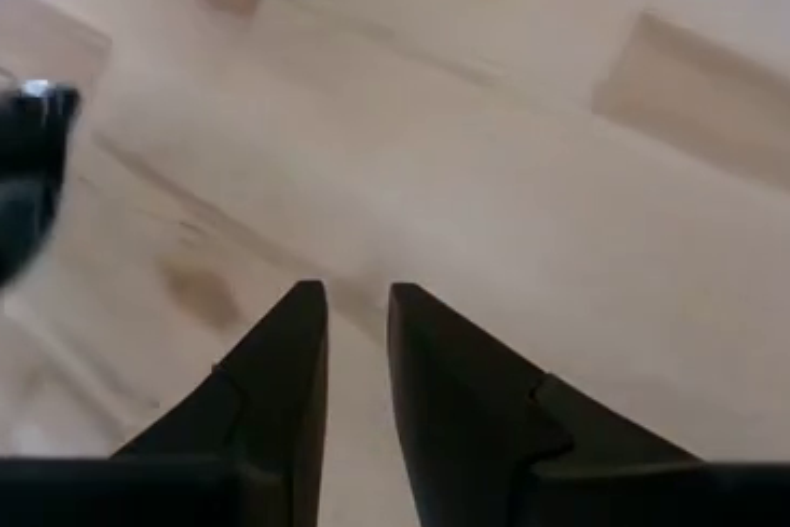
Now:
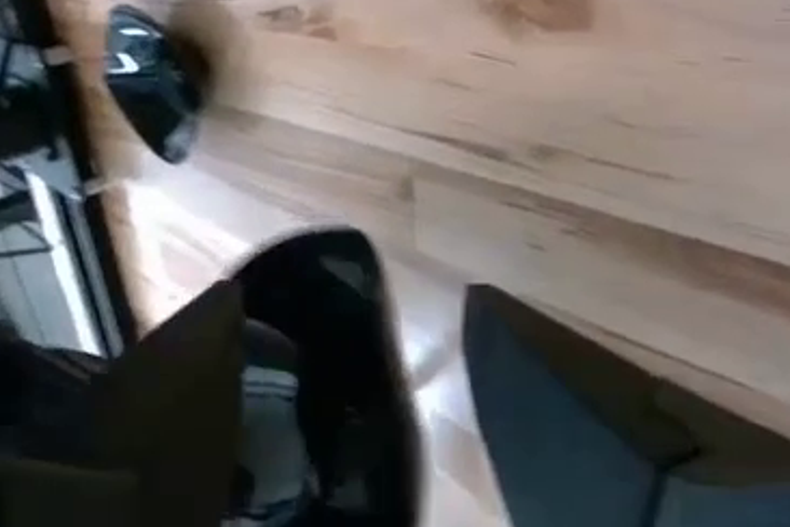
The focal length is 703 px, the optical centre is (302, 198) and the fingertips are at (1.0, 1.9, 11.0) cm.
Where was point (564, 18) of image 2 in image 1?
[209, 311]
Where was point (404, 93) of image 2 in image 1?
[74, 297]
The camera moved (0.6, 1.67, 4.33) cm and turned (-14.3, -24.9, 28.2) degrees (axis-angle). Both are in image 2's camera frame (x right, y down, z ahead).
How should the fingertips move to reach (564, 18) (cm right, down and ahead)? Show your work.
Match in image 1: (209, 311)
Lens distortion: small
Without the rotation = (209, 311) rotated by (14.3, 24.9, -28.2) degrees = (534, 94)
Shift in y = 94 - 18 = 76 px
Pixels from centre = 94 - 198 = -104 px
Depth = (focal length * move down - pixels from centre * move ahead) / shift = (703 * 1.67 - (-104) * 4.33) / 76 = (1174.01 - (-450.32)) / 76 = 1624.33 / 76 = 21.4 cm
Right of the camera = (x - centre x) * depth / focal length = (564 - 302) * 21.4 / 703 = 8.0 cm
Down from the camera = (y - centre y) * depth / focal length = (18 - 198) * 21.4 / 703 = -5.5 cm
Offset = (right, down, depth) - fingertips = (8.0, -5.5, 21.4) - (1.0, 1.9, 11.0) = (7.0, -7.4, 10.4) cm
Is that point where the fingertips would close? no
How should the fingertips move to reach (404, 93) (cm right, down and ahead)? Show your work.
Match in image 1: (74, 297)
Lens distortion: small
Without the rotation = (74, 297) rotated by (14.3, 24.9, -28.2) degrees = (406, 143)
Shift in y = 143 - 93 = 50 px
Pixels from centre = 143 - 198 = -55 px
Depth = (focal length * move down - pixels from centre * move ahead) / shift = (703 * 1.67 - (-55) * 4.33) / 50 = (1174.01 - (-238.15)) / 50 = 1412.16 / 50 = 28.2 cm
Right of the camera = (x - centre x) * depth / focal length = (404 - 302) * 28.2 / 703 = 4.1 cm
Down from the camera = (y - centre y) * depth / focal length = (93 - 198) * 28.2 / 703 = -4.2 cm
Offset = (right, down, depth) - fingertips = (4.1, -4.2, 28.2) - (1.0, 1.9, 11.0) = (3.1, -6.1, 17.2) cm
Is that point where the fingertips would close? no
